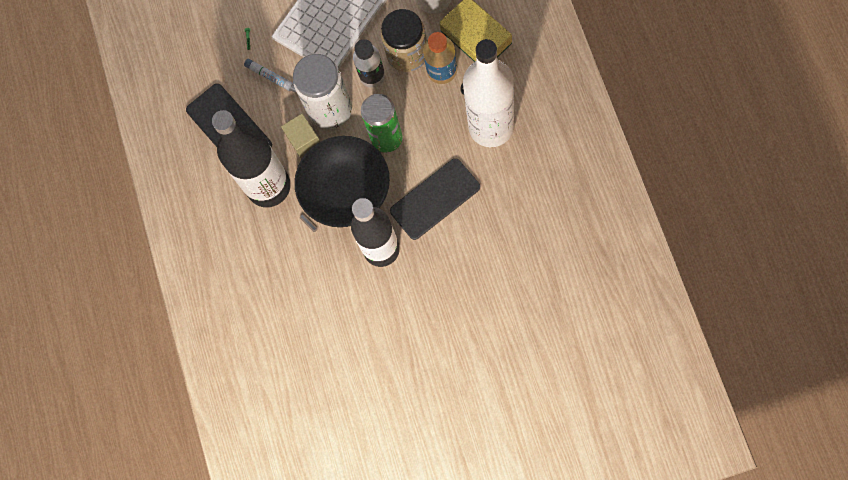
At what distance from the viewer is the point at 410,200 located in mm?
1837

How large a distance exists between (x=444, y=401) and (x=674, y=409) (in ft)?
1.16

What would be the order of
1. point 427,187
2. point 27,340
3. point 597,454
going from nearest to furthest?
point 597,454 < point 427,187 < point 27,340

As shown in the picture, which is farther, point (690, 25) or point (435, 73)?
point (690, 25)

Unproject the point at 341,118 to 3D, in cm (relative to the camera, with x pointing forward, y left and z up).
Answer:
(185.9, 13.6, 20.1)

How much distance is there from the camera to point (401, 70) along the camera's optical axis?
1897 mm

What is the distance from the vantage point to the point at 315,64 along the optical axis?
1758mm

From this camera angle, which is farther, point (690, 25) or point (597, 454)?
point (690, 25)

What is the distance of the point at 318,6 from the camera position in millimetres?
1932

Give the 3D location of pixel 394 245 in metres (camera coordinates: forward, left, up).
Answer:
(1.764, 0.046, -0.009)

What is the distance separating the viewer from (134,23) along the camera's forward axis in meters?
1.97

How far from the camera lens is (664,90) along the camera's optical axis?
2496 millimetres

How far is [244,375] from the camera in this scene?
1.79 meters

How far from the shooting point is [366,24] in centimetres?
192.0

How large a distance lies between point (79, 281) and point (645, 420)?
1.35m

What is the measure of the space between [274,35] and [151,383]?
2.899ft

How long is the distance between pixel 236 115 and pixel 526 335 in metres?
0.61
